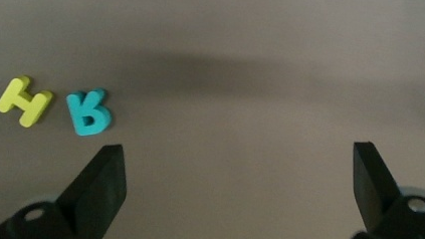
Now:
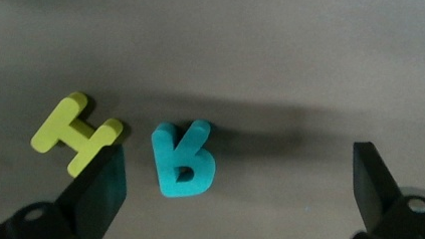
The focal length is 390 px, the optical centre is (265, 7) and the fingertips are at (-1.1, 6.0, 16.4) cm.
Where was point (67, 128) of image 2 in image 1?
[17, 96]
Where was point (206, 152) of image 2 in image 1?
[101, 107]
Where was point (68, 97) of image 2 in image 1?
[16, 78]
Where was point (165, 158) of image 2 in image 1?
[76, 111]
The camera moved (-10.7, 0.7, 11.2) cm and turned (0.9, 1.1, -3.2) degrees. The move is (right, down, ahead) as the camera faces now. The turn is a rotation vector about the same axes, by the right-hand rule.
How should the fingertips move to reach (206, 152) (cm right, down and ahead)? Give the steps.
Same point in image 1: (101, 107)
Lens distortion: small
With the camera's turn undone = (101, 107) rotated by (-0.9, -1.1, 3.2) degrees = (86, 105)
Parallax in x = 86 − 206 = -120 px
Pixels from centre = 86 − 265 = -179 px
Depth = (focal length × move right − pixels from centre × move ahead) ÷ parallax = (390 × (-10.7) − (-179) × 11.2) ÷ (-120) = (-4173 − (-2004.8)) ÷ (-120) = -2168.2 ÷ (-120) = 18.1 cm
Right of the camera = (x − centre x) × depth ÷ focal length = (206 − 265) × 18.1 ÷ 390 = -2.7 cm
Down from the camera = (y − centre y) × depth ÷ focal length = (152 − 7) × 18.1 ÷ 390 = 6.7 cm
Offset = (right, down, depth) − fingertips = (-2.7, 6.7, 18.1) − (-1.1, 6.0, 16.4) = (-1.6, 0.7, 1.7) cm
Between the fingers? no
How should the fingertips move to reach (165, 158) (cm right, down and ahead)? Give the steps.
Same point in image 1: (76, 111)
Lens distortion: small
With the camera's turn undone = (76, 111) rotated by (-0.9, -1.1, 3.2) degrees = (60, 108)
Parallax in x = 60 − 165 = -105 px
Pixels from centre = 60 − 265 = -205 px
Depth = (focal length × move right − pixels from centre × move ahead) ÷ parallax = (390 × (-10.7) − (-205) × 11.2) ÷ (-105) = (-4173 − (-2296)) ÷ (-105) = -1877 ÷ (-105) = 17.9 cm
Right of the camera = (x − centre x) × depth ÷ focal length = (165 − 265) × 17.9 ÷ 390 = -4.6 cm
Down from the camera = (y − centre y) × depth ÷ focal length = (158 − 7) × 17.9 ÷ 390 = 6.9 cm
Offset = (right, down, depth) − fingertips = (-4.6, 6.9, 17.9) − (-1.1, 6.0, 16.4) = (-3.5, 0.9, 1.5) cm
Between the fingers? maybe
